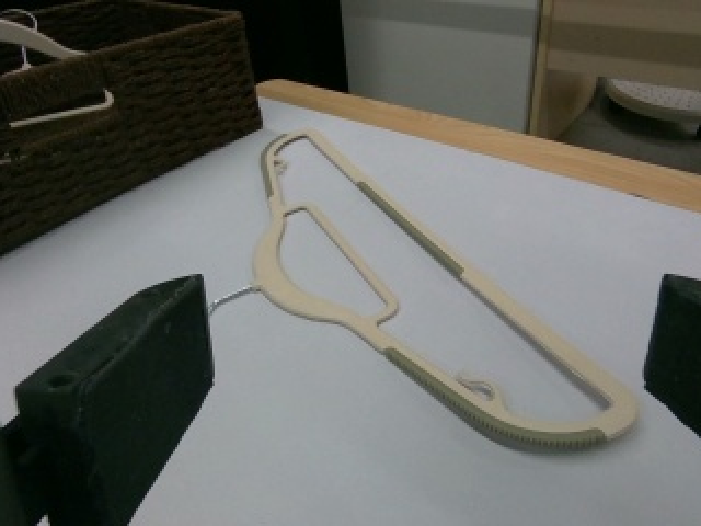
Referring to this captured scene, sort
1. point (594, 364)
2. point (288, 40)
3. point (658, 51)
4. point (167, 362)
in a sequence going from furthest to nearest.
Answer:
1. point (288, 40)
2. point (658, 51)
3. point (594, 364)
4. point (167, 362)

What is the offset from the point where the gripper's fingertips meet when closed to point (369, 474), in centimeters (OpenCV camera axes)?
(-0.8, 9.3, 11.2)

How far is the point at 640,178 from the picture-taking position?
41.3 cm

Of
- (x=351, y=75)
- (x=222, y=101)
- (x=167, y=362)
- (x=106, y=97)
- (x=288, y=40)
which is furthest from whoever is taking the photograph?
(x=351, y=75)

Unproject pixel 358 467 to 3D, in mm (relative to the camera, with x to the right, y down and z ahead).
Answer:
(4, 98, 227)

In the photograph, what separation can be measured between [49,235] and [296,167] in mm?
220

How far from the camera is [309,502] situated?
0.22 metres

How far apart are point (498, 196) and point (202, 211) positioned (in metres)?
0.25

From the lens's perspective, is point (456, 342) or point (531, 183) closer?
point (456, 342)

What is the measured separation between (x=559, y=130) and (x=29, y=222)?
1.67 m

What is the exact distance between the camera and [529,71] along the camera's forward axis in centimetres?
138.2

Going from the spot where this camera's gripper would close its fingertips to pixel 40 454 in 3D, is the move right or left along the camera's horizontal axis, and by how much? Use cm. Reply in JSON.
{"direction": "left", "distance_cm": 5.6}

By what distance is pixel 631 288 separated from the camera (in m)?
0.29

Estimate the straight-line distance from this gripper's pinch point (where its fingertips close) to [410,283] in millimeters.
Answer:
210

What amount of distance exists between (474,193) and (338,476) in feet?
0.84

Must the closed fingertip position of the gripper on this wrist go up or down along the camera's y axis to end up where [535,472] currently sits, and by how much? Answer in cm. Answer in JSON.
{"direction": "down", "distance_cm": 9.0}

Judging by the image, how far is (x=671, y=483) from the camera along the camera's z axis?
0.20 m

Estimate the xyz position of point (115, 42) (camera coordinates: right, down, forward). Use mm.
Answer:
(-305, -287, 639)

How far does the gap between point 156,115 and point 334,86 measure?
1240 mm

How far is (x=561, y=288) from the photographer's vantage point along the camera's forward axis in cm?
29.7

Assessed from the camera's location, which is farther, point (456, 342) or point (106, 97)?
point (106, 97)

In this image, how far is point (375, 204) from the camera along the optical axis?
39.9 centimetres

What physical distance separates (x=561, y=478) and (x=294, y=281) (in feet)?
0.67

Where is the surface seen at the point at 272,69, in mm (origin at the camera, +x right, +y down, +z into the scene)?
(-220, -557, 1384)

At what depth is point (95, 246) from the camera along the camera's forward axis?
0.40 metres

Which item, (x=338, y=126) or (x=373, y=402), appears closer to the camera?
(x=373, y=402)

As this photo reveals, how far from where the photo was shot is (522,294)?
29.7 centimetres
